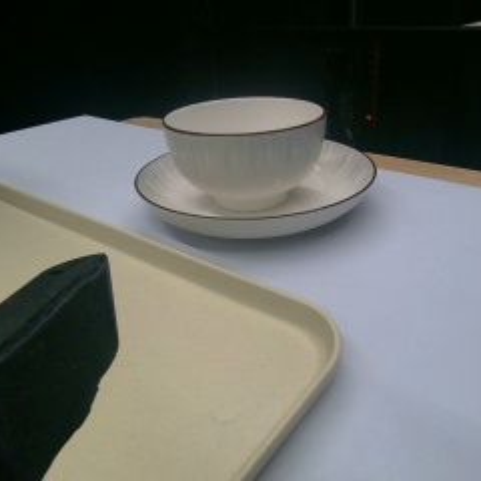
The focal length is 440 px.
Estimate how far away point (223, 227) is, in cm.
26.5
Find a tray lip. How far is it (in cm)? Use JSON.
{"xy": [37, 205], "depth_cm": 33.6}
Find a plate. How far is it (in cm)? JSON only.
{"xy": [331, 189], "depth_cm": 35.0}
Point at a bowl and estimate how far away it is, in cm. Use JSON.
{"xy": [243, 141], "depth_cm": 26.4}
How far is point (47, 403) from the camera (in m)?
0.067
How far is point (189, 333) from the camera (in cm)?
21.1
